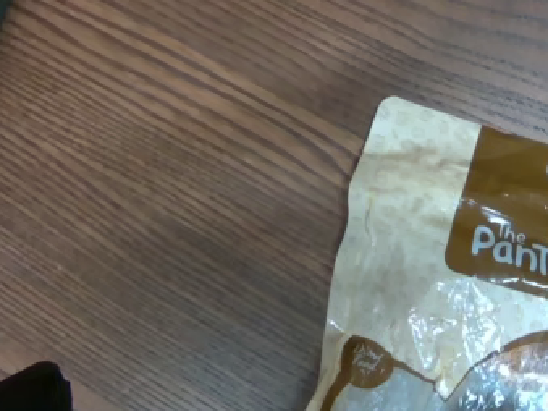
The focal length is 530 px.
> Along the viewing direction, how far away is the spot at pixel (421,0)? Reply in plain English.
Depth: 8.5 inches.
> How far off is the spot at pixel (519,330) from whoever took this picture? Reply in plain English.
That's 7.3 inches.
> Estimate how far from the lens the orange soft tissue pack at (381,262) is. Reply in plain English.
There isn't an orange soft tissue pack in this view.
